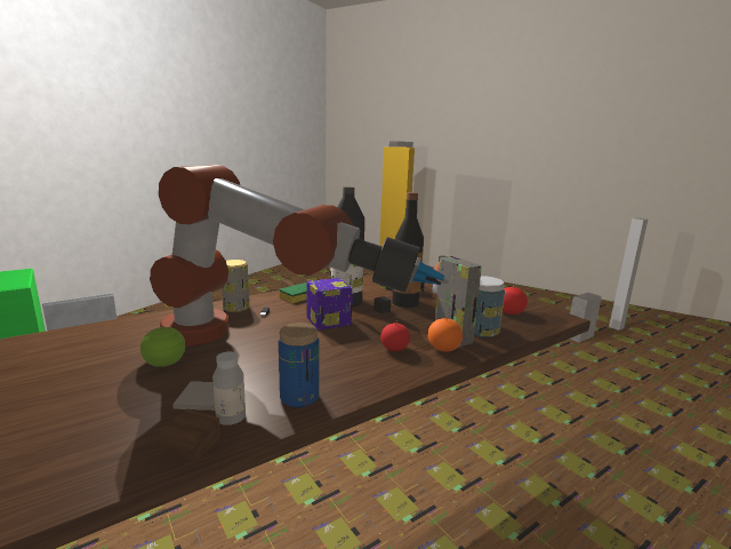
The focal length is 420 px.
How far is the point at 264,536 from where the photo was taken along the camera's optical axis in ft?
4.347

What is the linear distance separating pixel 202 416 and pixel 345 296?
45.3cm

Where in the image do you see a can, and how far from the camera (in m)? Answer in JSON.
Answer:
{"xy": [237, 287], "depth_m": 1.050}

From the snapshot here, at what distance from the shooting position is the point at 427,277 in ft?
2.471

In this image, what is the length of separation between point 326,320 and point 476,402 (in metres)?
1.366

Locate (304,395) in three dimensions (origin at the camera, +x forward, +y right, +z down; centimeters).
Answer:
(67.9, -9.8, 19.3)

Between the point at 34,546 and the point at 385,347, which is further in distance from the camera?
the point at 385,347

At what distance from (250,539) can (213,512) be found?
0.176 metres

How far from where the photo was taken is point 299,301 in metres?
1.156

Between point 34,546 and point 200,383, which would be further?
point 200,383

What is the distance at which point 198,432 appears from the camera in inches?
22.43

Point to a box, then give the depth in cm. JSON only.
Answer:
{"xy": [329, 303], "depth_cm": 97.5}

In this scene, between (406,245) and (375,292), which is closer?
(406,245)

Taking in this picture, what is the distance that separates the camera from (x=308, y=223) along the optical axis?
0.695 meters

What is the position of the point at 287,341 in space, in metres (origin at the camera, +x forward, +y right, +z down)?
(0.656, -0.121, 0.103)

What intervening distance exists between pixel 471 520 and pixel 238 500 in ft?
2.599

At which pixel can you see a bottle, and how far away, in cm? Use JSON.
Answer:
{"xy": [229, 389], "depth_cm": 62.5}

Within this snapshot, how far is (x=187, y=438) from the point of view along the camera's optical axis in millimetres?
558

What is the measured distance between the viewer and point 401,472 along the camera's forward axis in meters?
1.606

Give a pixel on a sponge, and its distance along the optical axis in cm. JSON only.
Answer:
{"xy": [295, 293], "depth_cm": 114.5}

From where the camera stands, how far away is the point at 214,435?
597mm
